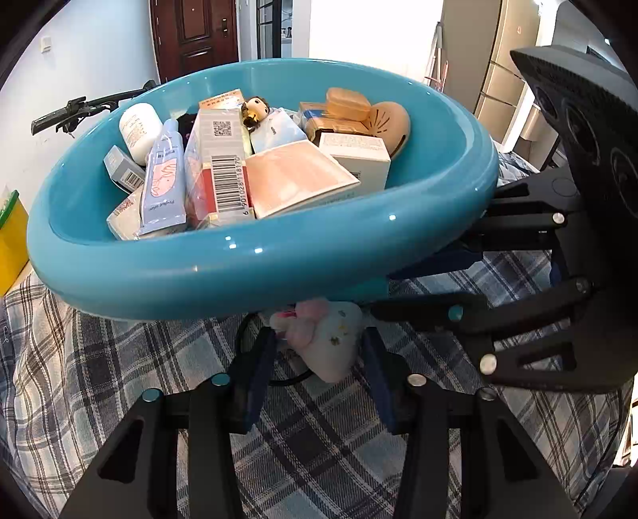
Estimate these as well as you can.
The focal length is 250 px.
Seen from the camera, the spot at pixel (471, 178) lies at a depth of 6.9 cm.
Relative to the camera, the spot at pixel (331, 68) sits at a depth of 22.1 cm.
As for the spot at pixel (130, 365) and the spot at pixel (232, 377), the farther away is the spot at pixel (130, 365).
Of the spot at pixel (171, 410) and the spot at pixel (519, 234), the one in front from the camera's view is the spot at pixel (171, 410).
